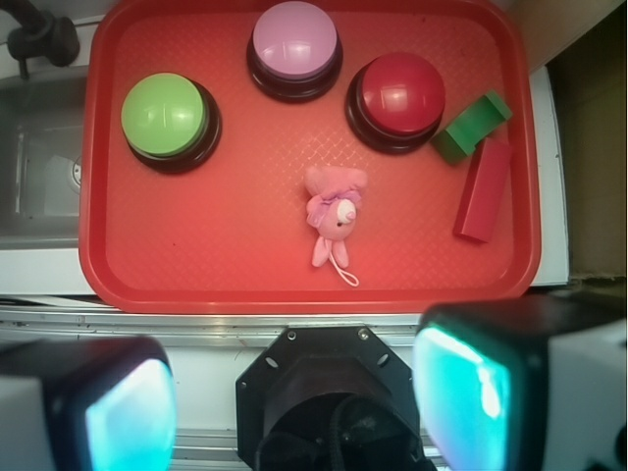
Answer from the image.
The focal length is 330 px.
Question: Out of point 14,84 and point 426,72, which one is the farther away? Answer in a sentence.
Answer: It's point 14,84.

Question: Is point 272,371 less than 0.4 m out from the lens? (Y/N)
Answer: Y

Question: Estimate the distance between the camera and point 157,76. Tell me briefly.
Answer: Close to 0.260 m.

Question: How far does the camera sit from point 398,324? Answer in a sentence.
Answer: That's 0.284 m.

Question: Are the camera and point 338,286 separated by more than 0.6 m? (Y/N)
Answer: N

